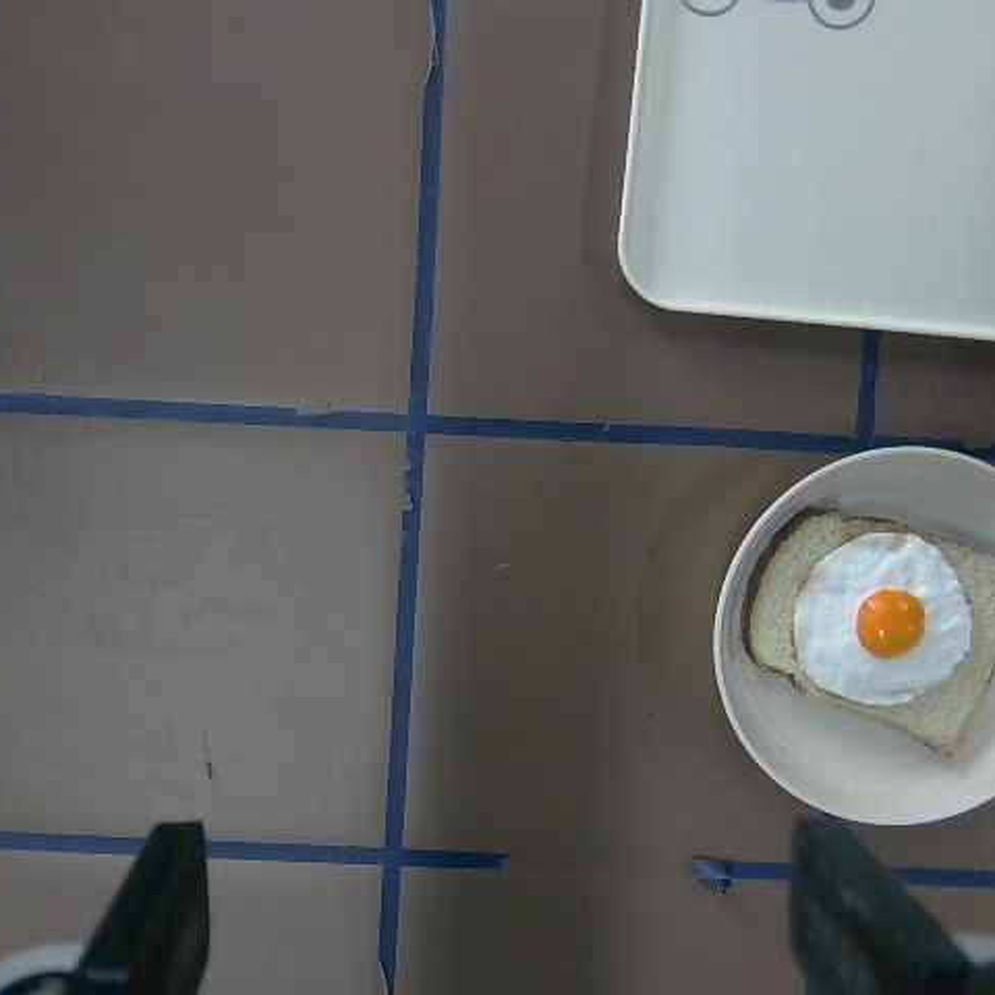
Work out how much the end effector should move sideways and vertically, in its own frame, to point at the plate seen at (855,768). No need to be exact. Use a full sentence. Aligning the claw with the plate seen at (855,768) in the end effector's frame takes 0.23 meters to the right and 0.13 meters down.
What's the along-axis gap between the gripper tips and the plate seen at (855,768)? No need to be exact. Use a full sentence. The axial distance from the jaws to the plate seen at (855,768) is 0.35 meters.
